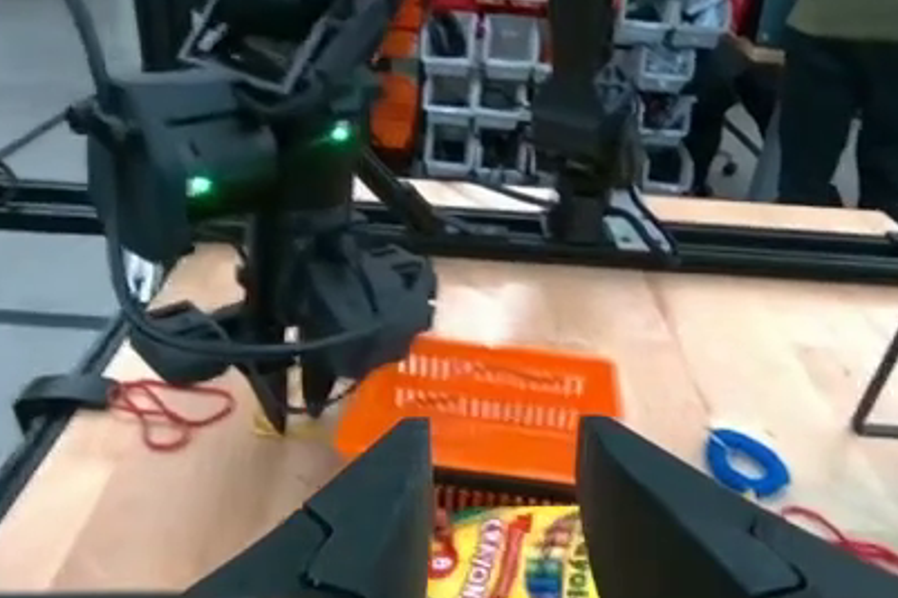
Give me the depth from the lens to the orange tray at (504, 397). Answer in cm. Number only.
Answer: 46
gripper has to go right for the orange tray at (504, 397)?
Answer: Yes
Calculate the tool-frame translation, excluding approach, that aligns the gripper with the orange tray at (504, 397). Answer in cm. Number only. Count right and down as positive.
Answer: 4, 15
